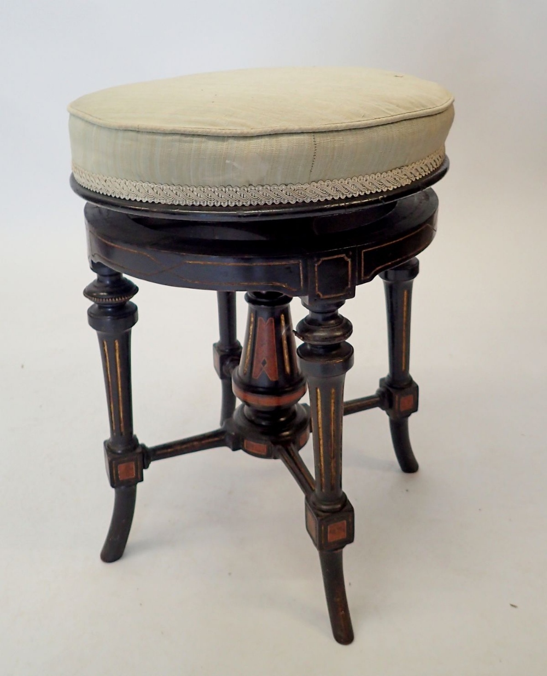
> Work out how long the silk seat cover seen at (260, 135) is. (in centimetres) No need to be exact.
roughly 33 centimetres
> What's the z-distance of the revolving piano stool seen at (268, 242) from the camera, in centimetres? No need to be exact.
roughly 115 centimetres
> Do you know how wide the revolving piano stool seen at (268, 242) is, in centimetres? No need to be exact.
roughly 30 centimetres
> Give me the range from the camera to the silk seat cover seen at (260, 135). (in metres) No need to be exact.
roughly 1.08 metres
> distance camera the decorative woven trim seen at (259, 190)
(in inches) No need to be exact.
roughly 43 inches
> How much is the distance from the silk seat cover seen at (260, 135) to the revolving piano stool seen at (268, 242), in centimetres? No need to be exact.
roughly 11 centimetres
